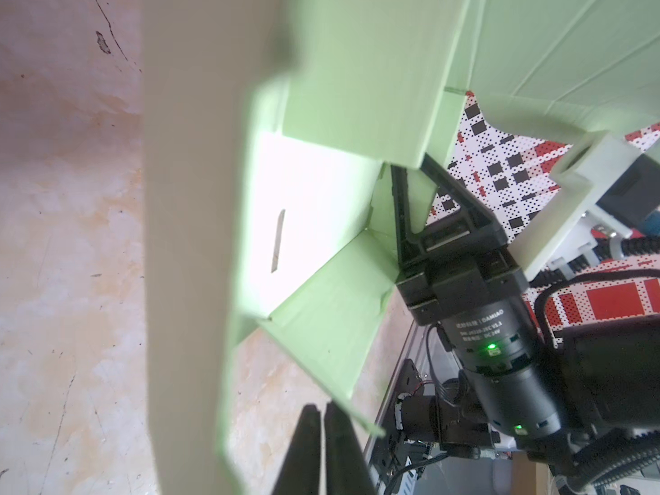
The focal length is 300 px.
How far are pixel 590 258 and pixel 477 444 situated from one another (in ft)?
1.040

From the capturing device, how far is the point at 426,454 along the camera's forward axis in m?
0.508

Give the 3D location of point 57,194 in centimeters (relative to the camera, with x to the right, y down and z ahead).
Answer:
(-21.9, -4.0, 23.9)

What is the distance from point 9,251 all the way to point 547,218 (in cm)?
35.6

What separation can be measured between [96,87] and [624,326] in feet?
1.461

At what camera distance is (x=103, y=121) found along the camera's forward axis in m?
0.280

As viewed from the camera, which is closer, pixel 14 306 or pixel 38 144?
pixel 14 306

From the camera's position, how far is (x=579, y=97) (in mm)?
155

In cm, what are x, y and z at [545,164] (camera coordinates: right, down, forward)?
(38.0, -13.8, 54.8)

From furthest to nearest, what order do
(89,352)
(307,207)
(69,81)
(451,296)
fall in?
(69,81) > (89,352) > (451,296) > (307,207)

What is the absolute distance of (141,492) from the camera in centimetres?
23.1

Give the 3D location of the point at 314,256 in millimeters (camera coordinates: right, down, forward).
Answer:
(-9, 5, 168)

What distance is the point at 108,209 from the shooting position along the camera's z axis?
0.264 m

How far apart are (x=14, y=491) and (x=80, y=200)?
189 millimetres

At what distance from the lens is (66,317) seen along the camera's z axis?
22.4cm

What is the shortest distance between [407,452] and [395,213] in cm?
42.9

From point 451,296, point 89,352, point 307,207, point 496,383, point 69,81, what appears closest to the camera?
point 307,207

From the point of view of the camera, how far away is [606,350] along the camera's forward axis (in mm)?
178

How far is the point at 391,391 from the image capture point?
522 mm

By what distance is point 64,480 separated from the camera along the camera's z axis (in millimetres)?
201

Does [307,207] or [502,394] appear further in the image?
[502,394]

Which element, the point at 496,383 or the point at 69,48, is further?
the point at 69,48

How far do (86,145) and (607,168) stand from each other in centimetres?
37.7
